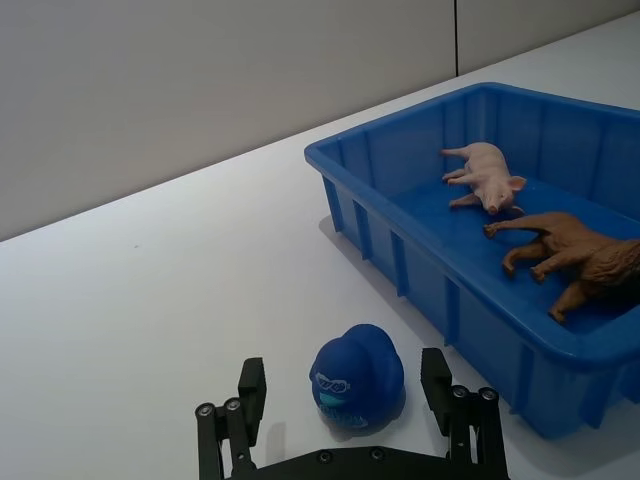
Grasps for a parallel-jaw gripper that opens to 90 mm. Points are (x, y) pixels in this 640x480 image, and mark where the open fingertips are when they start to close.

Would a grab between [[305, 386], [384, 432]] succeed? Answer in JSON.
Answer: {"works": true}

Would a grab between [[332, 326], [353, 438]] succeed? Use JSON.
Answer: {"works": true}

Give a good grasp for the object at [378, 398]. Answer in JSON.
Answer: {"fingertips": [[347, 321], [378, 435]]}

